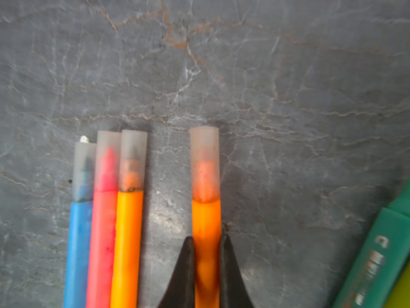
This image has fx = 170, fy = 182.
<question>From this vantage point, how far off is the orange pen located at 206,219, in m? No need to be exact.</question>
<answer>0.09 m.</answer>
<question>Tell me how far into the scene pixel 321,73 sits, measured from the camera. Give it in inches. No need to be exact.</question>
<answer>Depth: 4 in.</answer>
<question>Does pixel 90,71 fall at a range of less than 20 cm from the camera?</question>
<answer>yes</answer>
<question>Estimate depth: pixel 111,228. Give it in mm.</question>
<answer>110 mm.</answer>
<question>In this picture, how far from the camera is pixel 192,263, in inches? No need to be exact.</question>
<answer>Somewhere near 3 in.</answer>
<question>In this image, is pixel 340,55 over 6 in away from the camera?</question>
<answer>no</answer>
